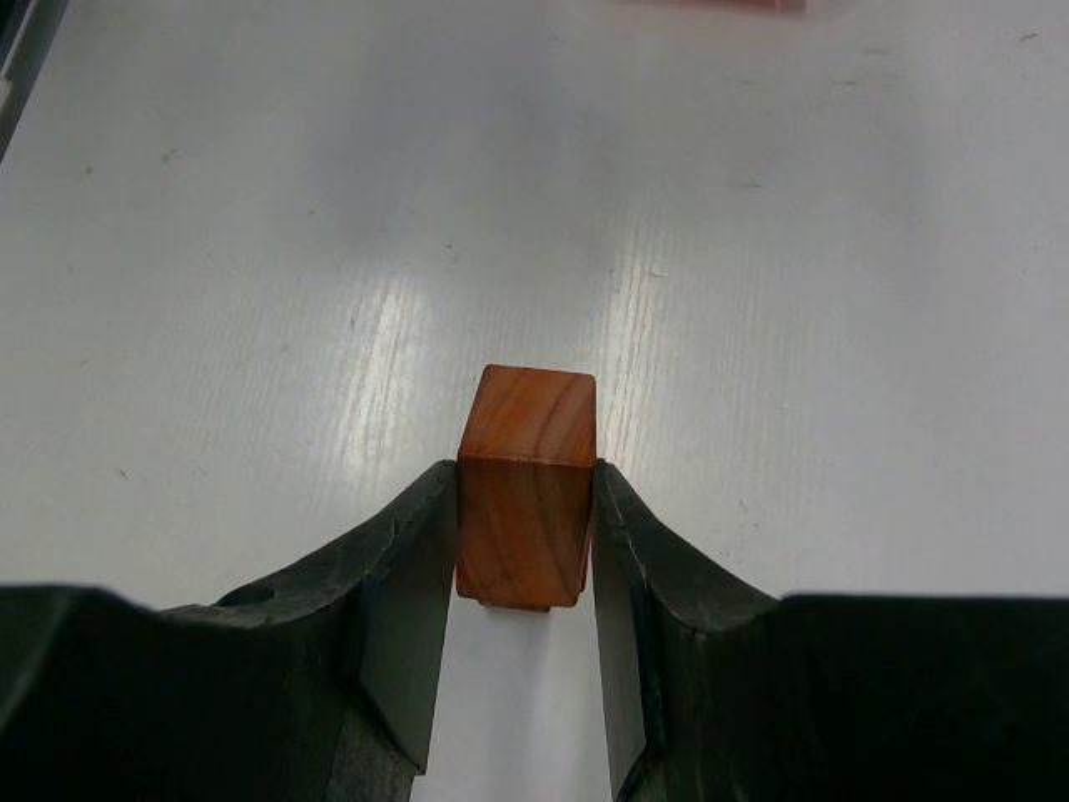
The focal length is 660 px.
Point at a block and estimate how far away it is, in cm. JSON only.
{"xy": [528, 446], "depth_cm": 14.2}
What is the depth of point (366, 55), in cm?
35.3
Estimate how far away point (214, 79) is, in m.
0.35
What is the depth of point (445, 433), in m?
0.30
